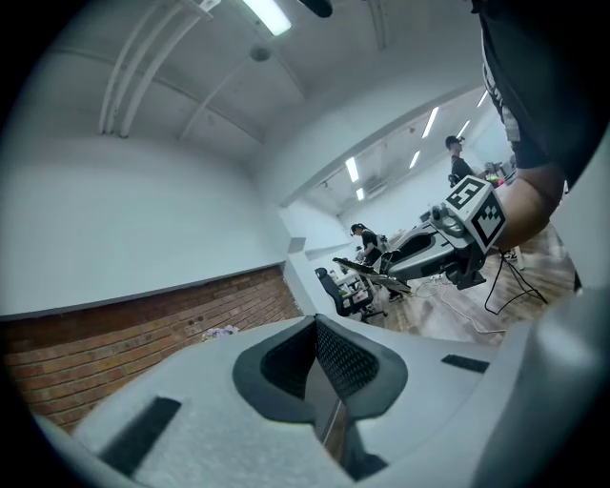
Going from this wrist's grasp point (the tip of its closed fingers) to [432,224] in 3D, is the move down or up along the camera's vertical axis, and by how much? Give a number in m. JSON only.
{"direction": "up", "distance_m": 0.088}

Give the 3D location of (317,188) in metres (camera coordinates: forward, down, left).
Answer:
(3.897, -1.586, -0.271)

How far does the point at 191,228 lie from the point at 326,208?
4611 millimetres

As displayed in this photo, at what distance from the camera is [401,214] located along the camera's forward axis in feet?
16.857

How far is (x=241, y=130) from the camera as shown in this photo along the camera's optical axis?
152.5cm

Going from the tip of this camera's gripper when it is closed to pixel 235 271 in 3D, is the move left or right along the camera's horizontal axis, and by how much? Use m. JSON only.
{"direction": "left", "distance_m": 0.602}

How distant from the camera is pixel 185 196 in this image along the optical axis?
3.219 feet

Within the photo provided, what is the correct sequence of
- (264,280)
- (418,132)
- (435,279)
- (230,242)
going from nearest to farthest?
(230,242)
(264,280)
(435,279)
(418,132)

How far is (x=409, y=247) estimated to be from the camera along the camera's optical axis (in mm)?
214

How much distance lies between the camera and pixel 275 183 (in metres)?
1.900

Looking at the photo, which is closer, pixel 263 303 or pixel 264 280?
pixel 263 303

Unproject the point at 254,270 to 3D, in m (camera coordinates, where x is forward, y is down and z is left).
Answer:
(1.336, 0.249, 0.515)

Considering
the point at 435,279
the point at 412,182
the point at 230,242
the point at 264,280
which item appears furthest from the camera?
the point at 412,182

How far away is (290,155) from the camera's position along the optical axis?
1.784 m

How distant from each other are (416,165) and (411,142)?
1586 mm

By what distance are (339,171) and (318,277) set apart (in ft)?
9.494

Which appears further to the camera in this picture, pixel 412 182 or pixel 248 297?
pixel 412 182

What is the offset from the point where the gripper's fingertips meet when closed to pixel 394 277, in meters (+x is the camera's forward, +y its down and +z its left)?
(0.083, -0.004, -0.119)

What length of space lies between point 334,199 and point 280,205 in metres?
3.531

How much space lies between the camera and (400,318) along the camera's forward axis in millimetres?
1650

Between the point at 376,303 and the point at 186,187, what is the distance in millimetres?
3302

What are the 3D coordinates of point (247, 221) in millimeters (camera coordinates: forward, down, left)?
(1537, -258, 682)

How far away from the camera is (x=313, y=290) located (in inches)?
70.66

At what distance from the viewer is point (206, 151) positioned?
4.733 feet

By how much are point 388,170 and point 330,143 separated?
4.855 metres

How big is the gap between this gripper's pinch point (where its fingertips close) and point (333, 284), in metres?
2.362

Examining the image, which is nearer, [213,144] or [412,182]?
[213,144]
